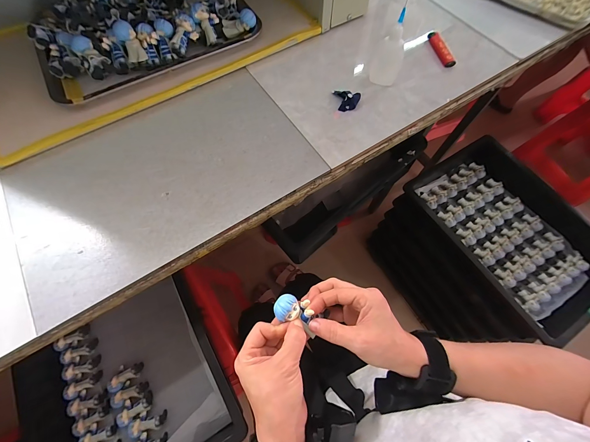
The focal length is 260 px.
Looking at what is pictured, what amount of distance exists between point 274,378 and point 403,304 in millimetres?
920

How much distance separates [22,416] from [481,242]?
3.284 feet

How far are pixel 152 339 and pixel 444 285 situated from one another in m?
0.74

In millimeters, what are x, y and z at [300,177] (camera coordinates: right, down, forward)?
(7, -61, 367)

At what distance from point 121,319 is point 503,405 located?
25.20 inches

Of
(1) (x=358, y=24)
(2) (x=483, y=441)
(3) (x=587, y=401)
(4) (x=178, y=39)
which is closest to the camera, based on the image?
(2) (x=483, y=441)

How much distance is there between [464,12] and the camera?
60.8 centimetres

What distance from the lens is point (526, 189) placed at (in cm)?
68.5

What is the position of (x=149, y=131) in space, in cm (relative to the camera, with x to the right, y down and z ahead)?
(-22.1, -13.5, 40.0)

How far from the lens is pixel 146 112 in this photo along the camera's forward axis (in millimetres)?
417

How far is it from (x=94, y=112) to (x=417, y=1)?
63.3 cm

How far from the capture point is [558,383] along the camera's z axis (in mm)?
249

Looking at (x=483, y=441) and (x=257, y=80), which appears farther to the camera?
(x=257, y=80)

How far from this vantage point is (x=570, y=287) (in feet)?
2.01

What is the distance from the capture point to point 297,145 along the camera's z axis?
0.39 metres

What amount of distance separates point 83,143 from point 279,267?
764 millimetres

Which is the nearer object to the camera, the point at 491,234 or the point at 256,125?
the point at 256,125

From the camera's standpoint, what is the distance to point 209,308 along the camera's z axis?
22.88 inches

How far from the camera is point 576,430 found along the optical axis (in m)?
0.18

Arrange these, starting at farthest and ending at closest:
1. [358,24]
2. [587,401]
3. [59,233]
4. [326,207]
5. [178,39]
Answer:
[326,207] → [358,24] → [178,39] → [59,233] → [587,401]

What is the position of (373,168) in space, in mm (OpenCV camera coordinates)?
(206, -139, 692)

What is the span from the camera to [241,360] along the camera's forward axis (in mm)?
260

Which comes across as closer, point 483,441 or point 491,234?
point 483,441
